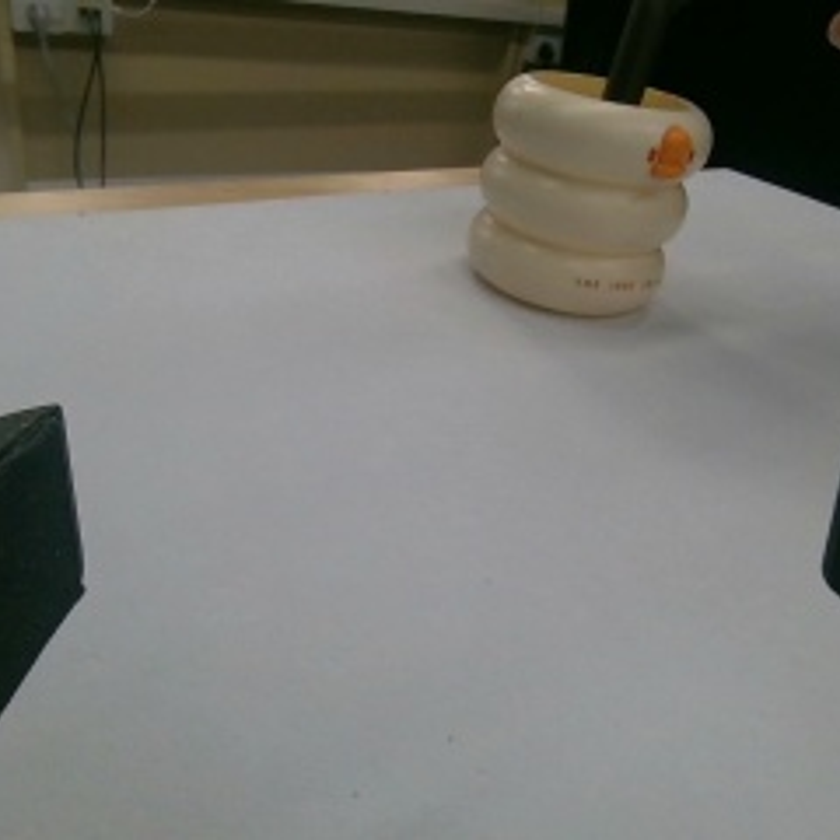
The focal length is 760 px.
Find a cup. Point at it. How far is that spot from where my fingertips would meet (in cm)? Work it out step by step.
Where the fingertips would meet: at (438, 434), depth: about 11.2 cm
Cup: at (589, 166), depth: about 33.5 cm
Forward = object depth - fingertip depth = 33.5 - 11.2 = 22.3 cm
Right of the fingertips: about 8.7 cm
Down from the fingertips: about -11.5 cm
Straight-line distance = sqrt(forward^2 + right^2 + down^2) = sqrt(22.3^2 + 8.7^2 + (-11.5)^2) = 26.6 cm
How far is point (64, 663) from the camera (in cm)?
17.4
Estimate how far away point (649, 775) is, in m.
0.170
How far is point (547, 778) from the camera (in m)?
0.166
